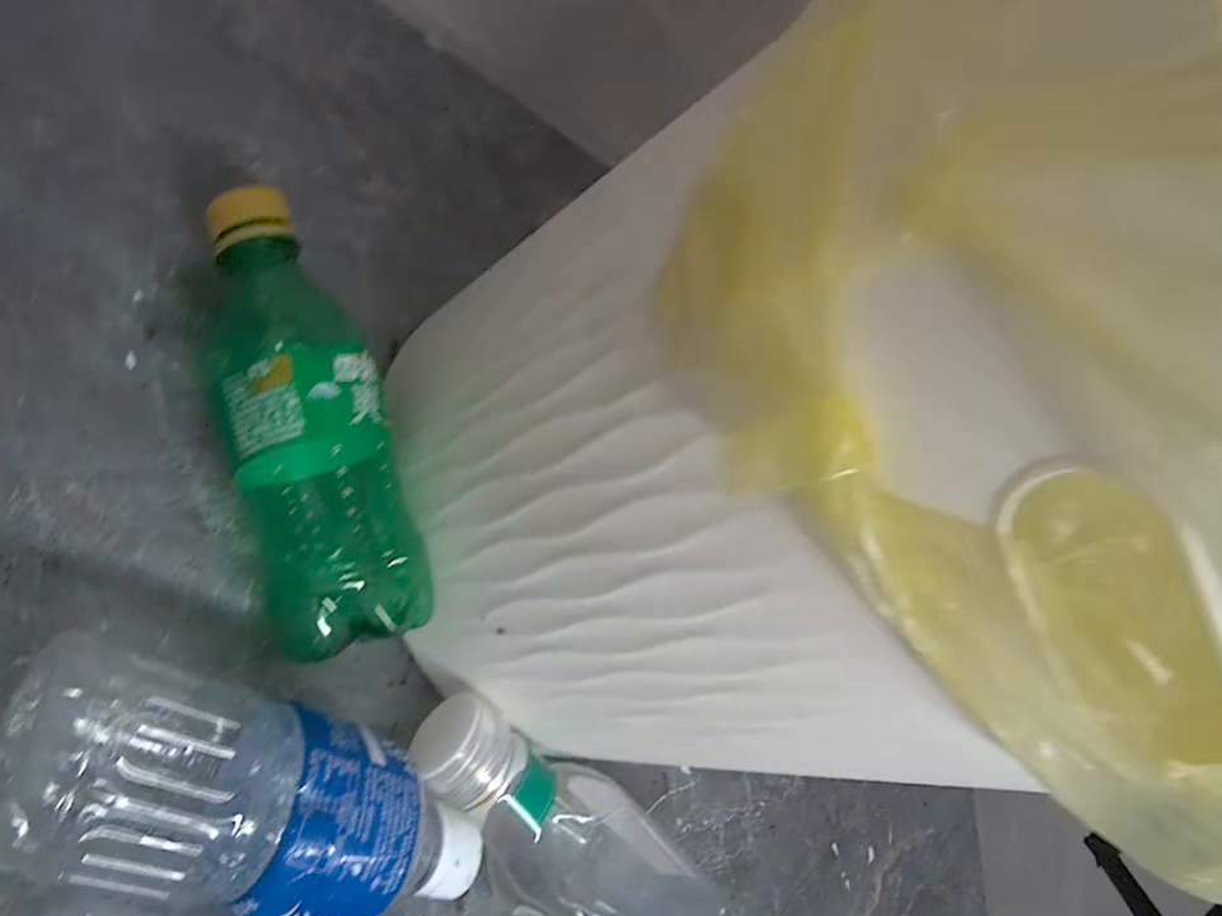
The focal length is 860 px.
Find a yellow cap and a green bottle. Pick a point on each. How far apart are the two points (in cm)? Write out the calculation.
Yellow cap: at (248, 215), depth ≈ 31.2 cm
Green bottle: at (292, 364), depth ≈ 29.2 cm
Offset across the image ≈ 5.8 cm
Depth offset = 31.2 - 29.2 = 2.0 cm
Straight-line distance = √(offset across the image² + depth offset²) = √(5.8² + 2.0²) = 6.1 cm
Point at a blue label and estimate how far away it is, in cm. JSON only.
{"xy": [334, 872], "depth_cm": 26.4}
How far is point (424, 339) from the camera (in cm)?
36.9
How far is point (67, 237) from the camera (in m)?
0.307
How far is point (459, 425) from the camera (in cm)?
31.5
